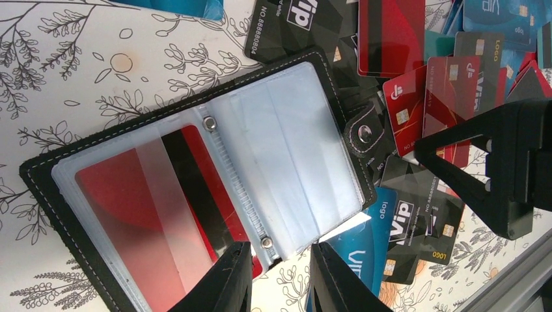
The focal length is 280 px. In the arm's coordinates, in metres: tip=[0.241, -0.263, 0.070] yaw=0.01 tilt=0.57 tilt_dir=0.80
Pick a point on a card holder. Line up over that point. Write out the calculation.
Card holder: pixel (226, 169)
Going straight down, the gripper lands at: (239, 219)
Error right in the image ~ -0.007 m
Error up in the image ~ 0.026 m
Image right, in the arm's axes = (cos(yaw), sin(yaw)) = (cos(0.01), sin(0.01)) = (1.000, 0.010)
Image up, in the arm's axes = (-sin(yaw), cos(yaw)) = (-0.010, 1.000)
Move = error right * image right + error up * image up = -0.007 * (1.000, 0.010) + 0.026 * (-0.010, 1.000) = (-0.007, 0.026) m
New position = tip + move = (0.241, -0.263) + (-0.007, 0.026) = (0.234, -0.237) m
Length of the move = sqrt((-0.007)**2 + 0.026**2) = 0.027 m
Lined up before moving (within 0.02 m)? 0.027 >= 0.02, so no
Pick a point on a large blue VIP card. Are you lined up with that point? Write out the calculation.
Large blue VIP card: pixel (359, 244)
Going straight down, the gripper lands at: (239, 219)
Error right in the image ~ 0.082 m
Error up in the image ~ -0.028 m
Image right, in the arm's axes = (cos(yaw), sin(yaw)) = (cos(0.01), sin(0.01)) = (1.000, 0.010)
Image up, in the arm's axes = (-sin(yaw), cos(yaw)) = (-0.010, 1.000)
Move = error right * image right + error up * image up = 0.082 * (1.000, 0.010) + (-0.028) * (-0.010, 1.000) = (0.082, -0.027) m
New position = tip + move = (0.241, -0.263) + (0.082, -0.027) = (0.323, -0.290) m
Length of the move = sqrt(0.082**2 + (-0.027)**2) = 0.086 m
Lined up (within 0.02 m)? 0.086 >= 0.02, so no
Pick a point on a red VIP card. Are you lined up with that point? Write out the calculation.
Red VIP card: pixel (405, 87)
Going straight down, the gripper lands at: (239, 219)
Error right in the image ~ 0.118 m
Error up in the image ~ 0.076 m
Image right, in the arm's axes = (cos(yaw), sin(yaw)) = (cos(0.01), sin(0.01)) = (1.000, 0.010)
Image up, in the arm's axes = (-sin(yaw), cos(yaw)) = (-0.010, 1.000)
Move = error right * image right + error up * image up = 0.118 * (1.000, 0.010) + 0.076 * (-0.010, 1.000) = (0.117, 0.077) m
New position = tip + move = (0.241, -0.263) + (0.117, 0.077) = (0.358, -0.186) m
Length of the move = sqrt(0.117**2 + 0.077**2) = 0.140 m
Lined up (within 0.02 m)? 0.140 >= 0.02, so no
